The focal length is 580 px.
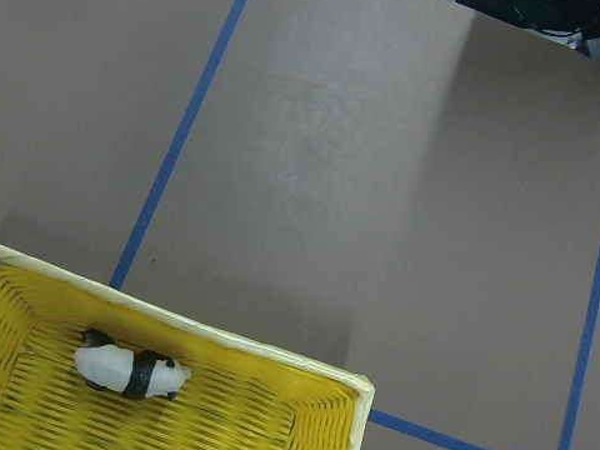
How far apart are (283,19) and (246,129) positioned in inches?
4.51

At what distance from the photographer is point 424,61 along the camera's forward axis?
0.561 metres

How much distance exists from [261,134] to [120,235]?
0.150m

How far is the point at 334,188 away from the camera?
1.686ft

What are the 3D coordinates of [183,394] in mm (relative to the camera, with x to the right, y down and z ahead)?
(-90, 131, 439)

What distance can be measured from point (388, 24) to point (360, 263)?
23.4 centimetres

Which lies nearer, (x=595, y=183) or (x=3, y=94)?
(x=3, y=94)

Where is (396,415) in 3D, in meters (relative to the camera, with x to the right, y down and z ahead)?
(0.081, 0.159, 0.484)

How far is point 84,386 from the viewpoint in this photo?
1.399 feet

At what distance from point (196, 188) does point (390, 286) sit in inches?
7.39

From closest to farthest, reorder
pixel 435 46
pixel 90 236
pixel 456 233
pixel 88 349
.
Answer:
pixel 88 349, pixel 90 236, pixel 456 233, pixel 435 46

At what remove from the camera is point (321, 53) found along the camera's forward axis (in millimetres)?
539

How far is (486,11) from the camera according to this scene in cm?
65.7

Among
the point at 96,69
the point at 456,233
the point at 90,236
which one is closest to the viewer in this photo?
the point at 90,236

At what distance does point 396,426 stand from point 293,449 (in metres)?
0.095

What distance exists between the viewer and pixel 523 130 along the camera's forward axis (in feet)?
1.866

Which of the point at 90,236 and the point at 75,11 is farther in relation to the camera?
the point at 75,11

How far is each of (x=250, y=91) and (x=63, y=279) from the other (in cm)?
24.9

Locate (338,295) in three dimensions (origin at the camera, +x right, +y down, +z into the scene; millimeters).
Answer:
(32, 60, 494)

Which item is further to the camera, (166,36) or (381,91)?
(381,91)

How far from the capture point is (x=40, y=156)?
46.2 cm

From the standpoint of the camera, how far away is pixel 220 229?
1.585 feet

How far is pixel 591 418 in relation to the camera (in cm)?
52.2
